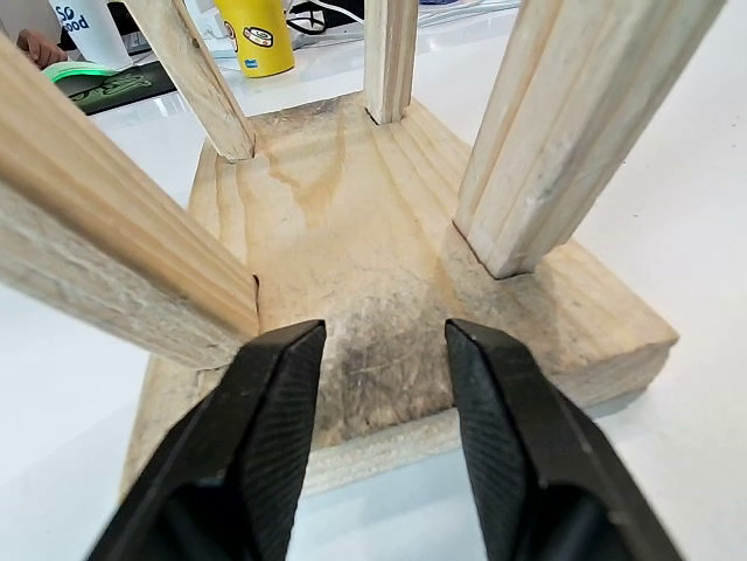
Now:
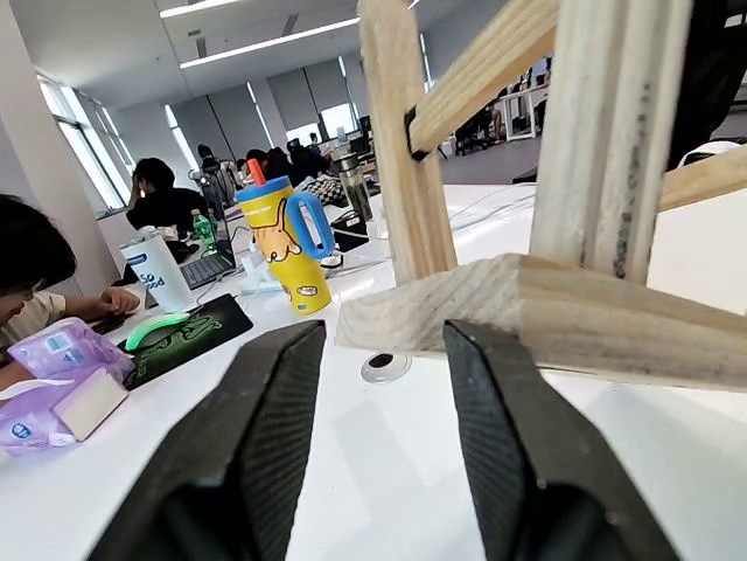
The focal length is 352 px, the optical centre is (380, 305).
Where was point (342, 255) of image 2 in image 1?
[325, 28]
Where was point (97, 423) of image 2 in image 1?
out of view
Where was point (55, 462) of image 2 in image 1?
out of view
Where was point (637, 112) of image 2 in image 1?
moved
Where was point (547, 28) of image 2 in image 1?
out of view
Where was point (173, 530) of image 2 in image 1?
on the gripper
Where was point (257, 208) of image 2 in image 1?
out of view
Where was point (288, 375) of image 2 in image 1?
on the gripper
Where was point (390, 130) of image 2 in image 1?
out of view
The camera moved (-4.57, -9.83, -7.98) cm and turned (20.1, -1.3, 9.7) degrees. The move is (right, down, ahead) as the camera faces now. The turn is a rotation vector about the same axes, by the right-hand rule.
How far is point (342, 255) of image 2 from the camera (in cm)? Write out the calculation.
In image 1: (325, 28)
Lens distortion: small
Without the rotation = (325, 28) rotated by (-20.1, 1.3, -9.7) degrees = (313, 200)
Parallax in y = 200 − 255 = -55 px
Pixels from centre = 200 − 305 = -105 px
Depth = (focal length × move down − pixels from centre × move ahead) / parallax = (352 × (-9.83) − (-105) × (-7.98)) / (-55) = (-3460.16 − 837.9) / (-55) = -4298.06 / (-55) = 78.1 cm
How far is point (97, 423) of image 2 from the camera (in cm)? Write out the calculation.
In image 1: out of view, so can't triangulate
Depth by eye ≈ 44.5 cm
